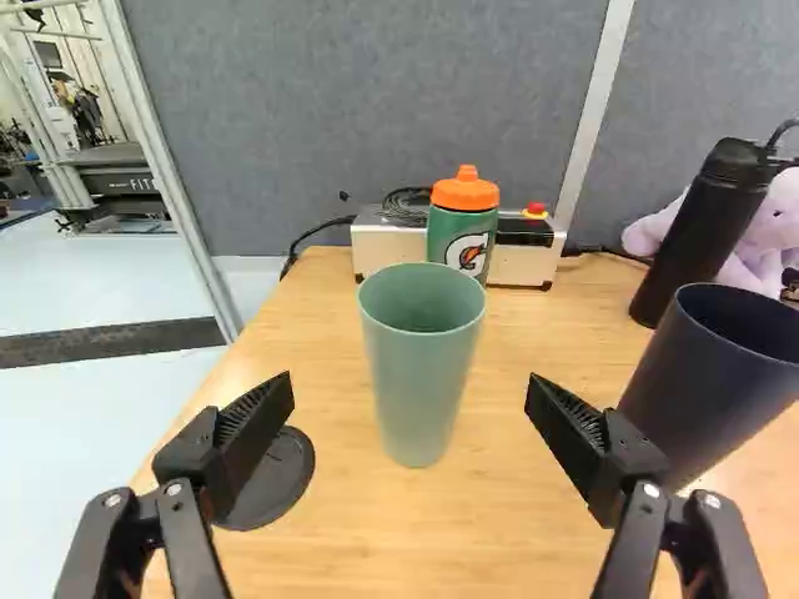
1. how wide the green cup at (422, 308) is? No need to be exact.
It measures about 3 in.
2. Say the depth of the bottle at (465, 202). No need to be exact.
That's 11 in.
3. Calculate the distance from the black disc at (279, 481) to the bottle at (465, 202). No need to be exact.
12 in or so.
